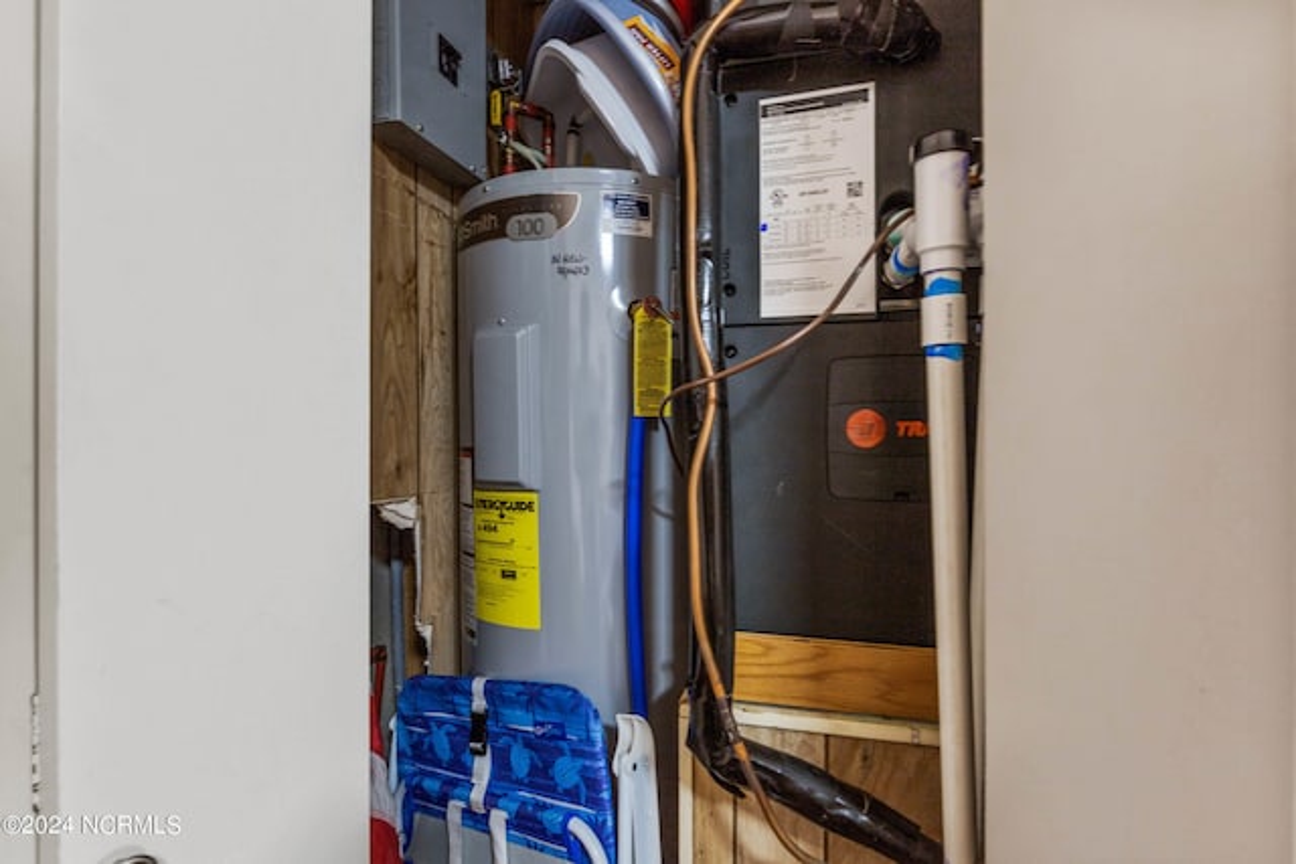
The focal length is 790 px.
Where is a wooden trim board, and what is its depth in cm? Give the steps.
Pixel: (835, 676)
Endpoints: (734, 664), (934, 686)
Size in the image = √((934 − 734)² + (686 − 664)²) = 201 px
Physical size ≈ 31.0 cm
Distance from the camera = focal length × physical size / size in the image = 790 × 31.0 / 201 = 121.8 cm
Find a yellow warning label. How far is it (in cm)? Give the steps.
Pixel: (507, 557)
Endpoints: (503, 492), (513, 626)
Size in the image = √((513 − 503)² + (626 − 492)²) = 134 px
Physical size ≈ 24.8 cm
Distance from the camera = focal length × physical size / size in the image = 790 × 24.8 / 134 = 146.2 cm
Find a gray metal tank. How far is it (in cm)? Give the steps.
Pixel: (559, 427)
Endpoints: (559, 168), (563, 682)
Size in the image = √((563 − 559)² + (682 − 168)²) = 514 px
Physical size ≈ 93.7 cm
Distance from the camera = focal length × physical size / size in the image = 790 × 93.7 / 514 = 144.0 cm
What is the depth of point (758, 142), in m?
1.321
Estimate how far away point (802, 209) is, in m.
1.296
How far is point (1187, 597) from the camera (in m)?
0.628
